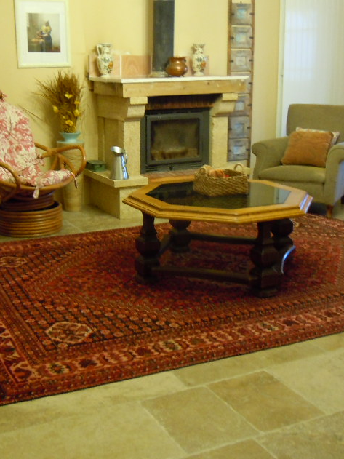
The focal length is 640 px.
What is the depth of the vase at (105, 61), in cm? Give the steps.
Edge pixels: (104, 43), (104, 76)
Real span ≈ 28.8 cm
Span in pixels = 76 − 43 = 33 px
Depth = focal length × real span ÷ span in pixels = 640 × 28.8 ÷ 33 = 558.5 cm
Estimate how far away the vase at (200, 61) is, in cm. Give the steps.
Edge pixels: (198, 43), (198, 76)
Real span ≈ 29.7 cm
Span in pixels = 76 − 43 = 33 px
Depth = focal length × real span ÷ span in pixels = 640 × 29.7 ÷ 33 = 576.0 cm
